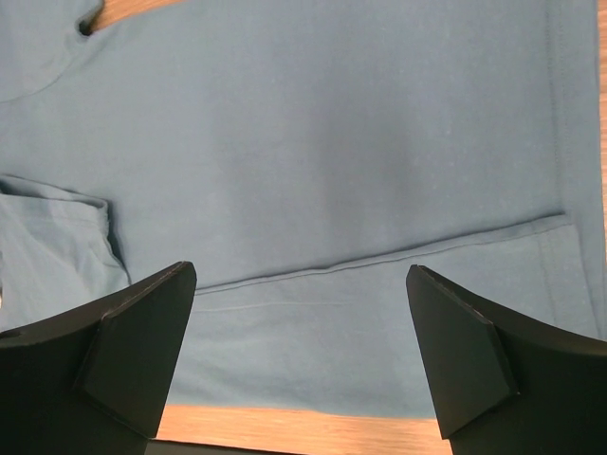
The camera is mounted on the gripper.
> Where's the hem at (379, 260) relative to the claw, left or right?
right
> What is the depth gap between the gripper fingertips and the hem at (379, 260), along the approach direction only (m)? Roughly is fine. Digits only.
0.09
